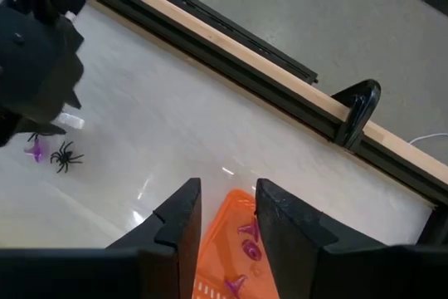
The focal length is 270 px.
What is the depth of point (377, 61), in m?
1.162
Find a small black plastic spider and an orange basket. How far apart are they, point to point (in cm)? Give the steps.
Small black plastic spider: pixel (64, 157), depth ≈ 28.3 cm
Orange basket: pixel (224, 262), depth ≈ 27.8 cm
Gap across the image ≈ 20.0 cm
Depth gap = 28.3 - 27.8 = 0.5 cm
Total distance = sqrt(gap across the image^2 + depth gap^2) = sqrt(20.0^2 + 0.5^2) = 20.0 cm
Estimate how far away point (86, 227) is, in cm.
27.9
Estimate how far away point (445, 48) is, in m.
1.182
